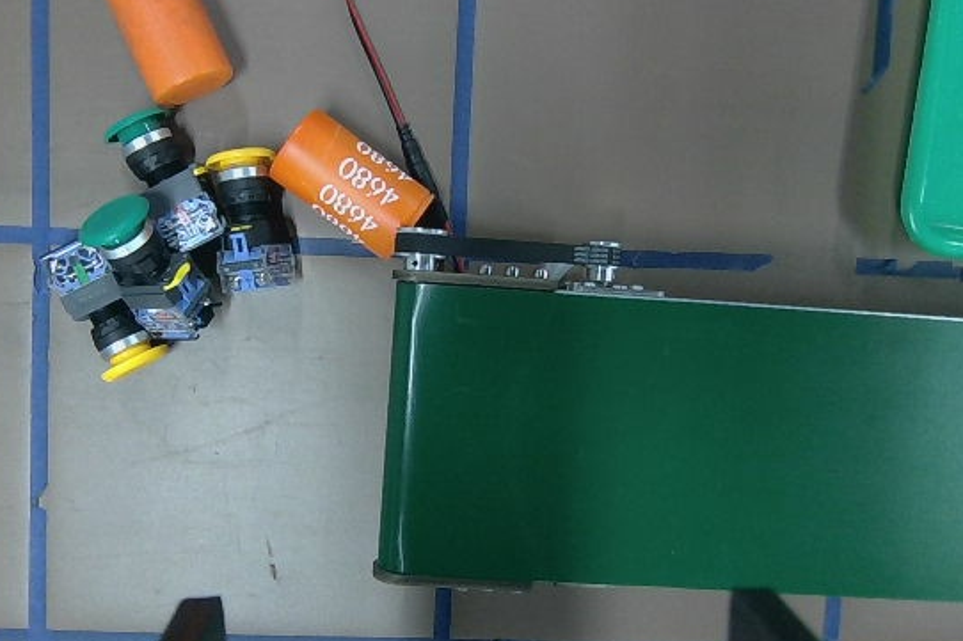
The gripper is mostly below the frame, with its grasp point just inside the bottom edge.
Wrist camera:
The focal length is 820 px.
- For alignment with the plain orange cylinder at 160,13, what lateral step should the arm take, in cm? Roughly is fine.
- Left 14 cm.
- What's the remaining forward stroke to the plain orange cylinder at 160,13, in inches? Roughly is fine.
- 11 in.
